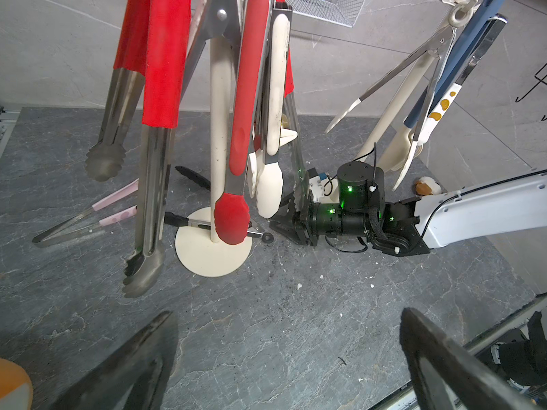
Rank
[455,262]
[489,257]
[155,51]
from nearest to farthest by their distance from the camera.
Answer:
[155,51]
[455,262]
[489,257]

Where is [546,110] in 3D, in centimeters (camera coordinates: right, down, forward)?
(69.7, -22.4, 52.8)

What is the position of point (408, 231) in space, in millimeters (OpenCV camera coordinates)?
(206, 37, 337)

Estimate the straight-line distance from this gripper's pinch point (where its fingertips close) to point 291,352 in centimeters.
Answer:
32.9

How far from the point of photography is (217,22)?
0.143 meters

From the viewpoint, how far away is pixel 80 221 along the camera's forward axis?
0.423 meters

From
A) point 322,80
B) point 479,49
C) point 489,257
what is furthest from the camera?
point 322,80

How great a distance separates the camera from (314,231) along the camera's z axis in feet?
1.408

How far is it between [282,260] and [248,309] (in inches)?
4.22

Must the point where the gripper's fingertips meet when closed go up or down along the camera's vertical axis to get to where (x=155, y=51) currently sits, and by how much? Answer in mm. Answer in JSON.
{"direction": "up", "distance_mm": 135}

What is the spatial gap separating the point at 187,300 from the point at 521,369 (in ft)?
1.922

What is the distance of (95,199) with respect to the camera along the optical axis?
45.1cm

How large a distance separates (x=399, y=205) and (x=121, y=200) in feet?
1.657

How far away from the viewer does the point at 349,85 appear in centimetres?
78.3

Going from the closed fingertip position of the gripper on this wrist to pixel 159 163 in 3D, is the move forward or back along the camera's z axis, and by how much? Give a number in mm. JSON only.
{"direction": "forward", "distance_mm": 84}

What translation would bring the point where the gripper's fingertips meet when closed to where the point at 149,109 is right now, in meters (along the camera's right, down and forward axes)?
(-0.090, -0.108, 0.062)

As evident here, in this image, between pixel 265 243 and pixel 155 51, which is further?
pixel 265 243

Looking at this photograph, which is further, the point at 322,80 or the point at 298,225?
the point at 322,80

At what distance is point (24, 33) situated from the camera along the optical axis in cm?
48.0

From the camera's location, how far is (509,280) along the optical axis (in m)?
0.562

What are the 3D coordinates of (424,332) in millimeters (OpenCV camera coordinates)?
(53, 42, 79)

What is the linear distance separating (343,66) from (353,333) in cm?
71.7

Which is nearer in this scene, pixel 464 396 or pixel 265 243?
pixel 464 396

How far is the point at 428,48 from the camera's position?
0.982ft

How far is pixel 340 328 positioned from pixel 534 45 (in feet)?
2.679

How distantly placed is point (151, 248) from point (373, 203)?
306mm

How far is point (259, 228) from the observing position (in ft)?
1.560
